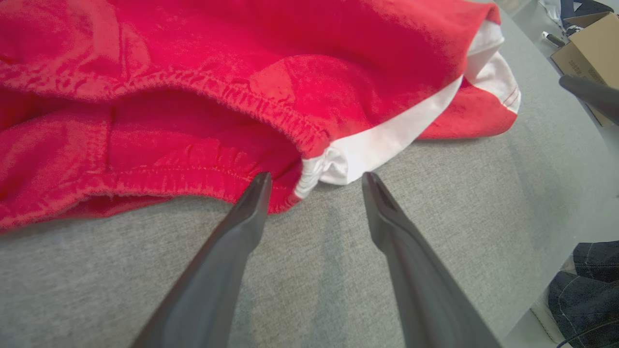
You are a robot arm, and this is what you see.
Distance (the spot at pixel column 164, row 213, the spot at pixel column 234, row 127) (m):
0.051
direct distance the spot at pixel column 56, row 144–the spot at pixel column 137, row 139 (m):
0.028
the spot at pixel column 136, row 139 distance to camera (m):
0.098
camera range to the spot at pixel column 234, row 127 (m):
0.111
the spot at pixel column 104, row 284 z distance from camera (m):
0.091
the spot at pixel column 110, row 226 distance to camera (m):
0.098
